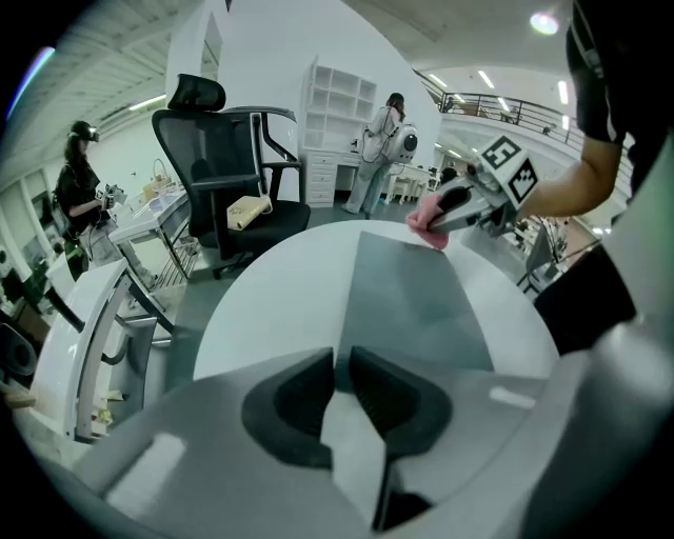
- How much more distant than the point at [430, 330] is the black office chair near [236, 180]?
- 243 millimeters
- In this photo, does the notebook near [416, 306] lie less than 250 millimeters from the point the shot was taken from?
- yes
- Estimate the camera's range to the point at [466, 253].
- 297 millimeters
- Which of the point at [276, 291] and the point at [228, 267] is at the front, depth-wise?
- the point at [276, 291]
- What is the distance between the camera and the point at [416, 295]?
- 171 millimeters
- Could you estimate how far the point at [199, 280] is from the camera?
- 951 millimeters
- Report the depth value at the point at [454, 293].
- 180 millimeters
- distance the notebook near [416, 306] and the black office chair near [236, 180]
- 544 millimeters
